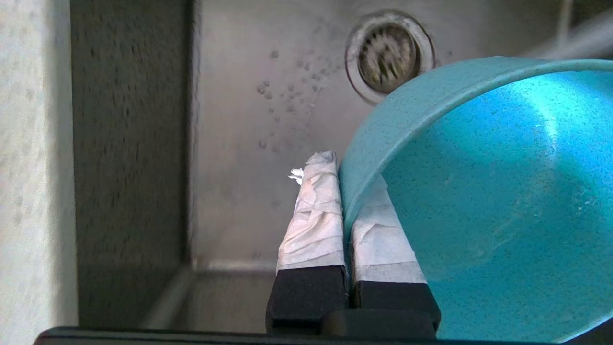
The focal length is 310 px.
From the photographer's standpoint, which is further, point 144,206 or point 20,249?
point 144,206

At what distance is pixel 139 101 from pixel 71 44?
82 millimetres

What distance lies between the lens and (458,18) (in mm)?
395

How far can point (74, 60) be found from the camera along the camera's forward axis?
0.152 meters

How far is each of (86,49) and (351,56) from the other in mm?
290

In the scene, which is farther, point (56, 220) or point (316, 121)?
point (316, 121)

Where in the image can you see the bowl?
[479,191]

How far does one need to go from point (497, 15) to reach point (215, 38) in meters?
0.360

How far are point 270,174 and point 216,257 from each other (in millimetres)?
120

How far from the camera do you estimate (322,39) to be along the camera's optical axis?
374 millimetres

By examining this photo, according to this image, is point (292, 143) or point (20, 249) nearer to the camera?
point (20, 249)

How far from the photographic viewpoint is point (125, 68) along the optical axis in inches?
8.06

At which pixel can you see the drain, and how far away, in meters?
[389, 51], 0.388 meters

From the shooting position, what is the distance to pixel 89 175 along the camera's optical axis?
171mm

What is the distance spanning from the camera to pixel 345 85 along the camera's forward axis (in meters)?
0.385

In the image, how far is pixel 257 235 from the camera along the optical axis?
0.385 metres

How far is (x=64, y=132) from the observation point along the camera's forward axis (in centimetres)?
14.7

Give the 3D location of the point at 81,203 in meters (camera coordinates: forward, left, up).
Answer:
(0.164, 0.120, -0.015)

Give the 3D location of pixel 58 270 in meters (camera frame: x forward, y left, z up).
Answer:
(0.160, 0.129, -0.049)
